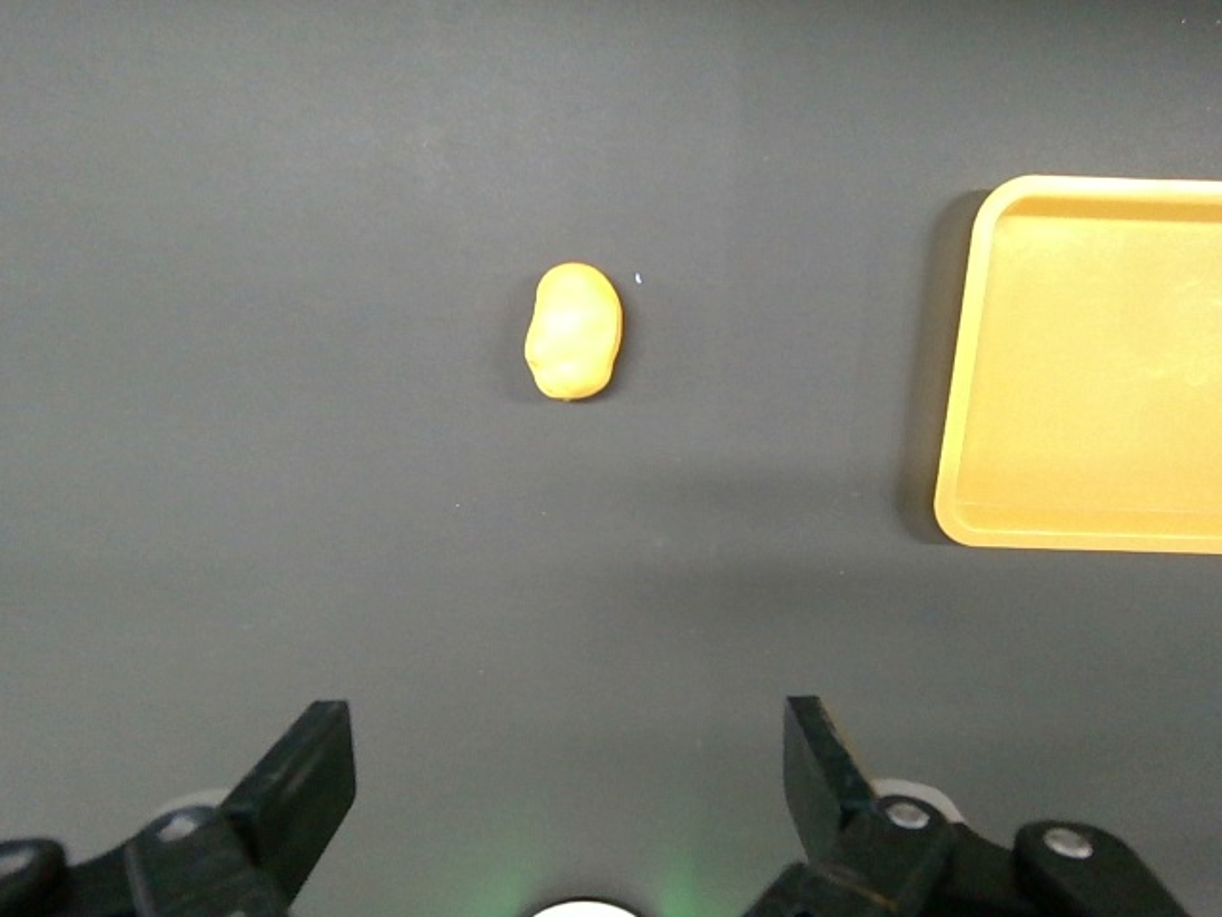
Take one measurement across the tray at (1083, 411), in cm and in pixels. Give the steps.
True span: about 26.3 cm
Edges: (1077, 547), (1086, 178)
Apparent span = sqrt((1086 - 1077)^2 + (547 - 178)^2) = 369 px
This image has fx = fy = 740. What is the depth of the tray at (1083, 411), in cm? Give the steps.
Distance = focal length * true span / apparent span = 740 * 26.3 / 369 = 52.7 cm
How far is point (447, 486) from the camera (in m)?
0.574
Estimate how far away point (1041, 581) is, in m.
0.590
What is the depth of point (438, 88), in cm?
50.4
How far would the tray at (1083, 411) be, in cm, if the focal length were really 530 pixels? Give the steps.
Distance = focal length * true span / apparent span = 530 * 26.3 / 369 = 37.8 cm
